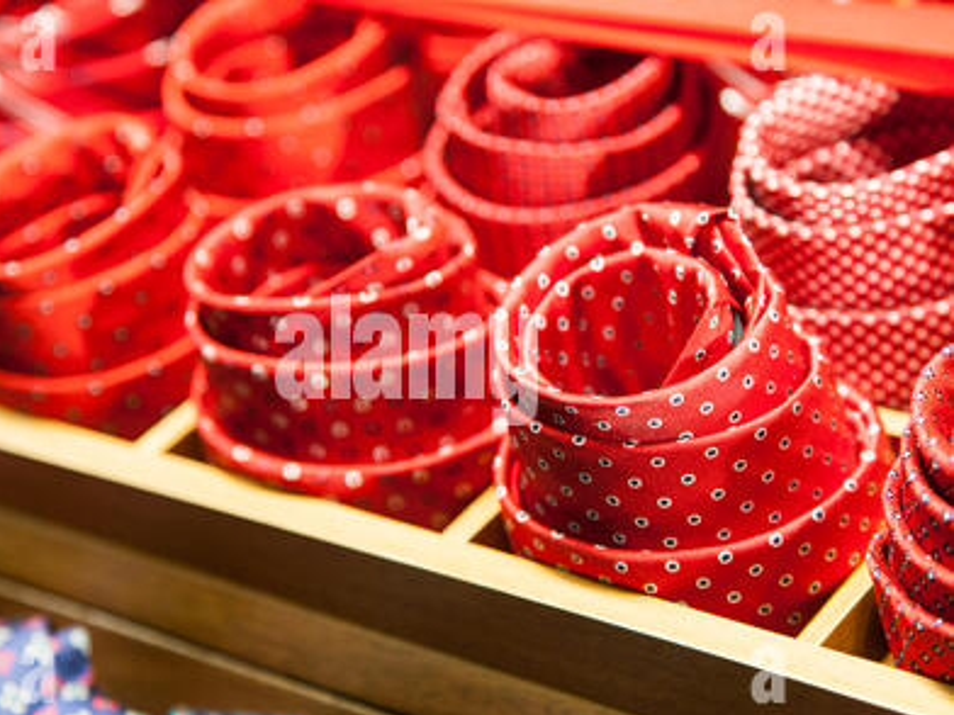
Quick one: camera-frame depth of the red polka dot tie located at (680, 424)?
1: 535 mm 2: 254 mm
1: 535 mm
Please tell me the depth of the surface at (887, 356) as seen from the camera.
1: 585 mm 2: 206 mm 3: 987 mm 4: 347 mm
1: 585 mm
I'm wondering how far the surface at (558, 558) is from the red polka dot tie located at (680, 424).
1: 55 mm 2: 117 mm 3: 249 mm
1: 55 mm
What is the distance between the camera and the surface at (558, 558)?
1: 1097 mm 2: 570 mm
2: 570 mm
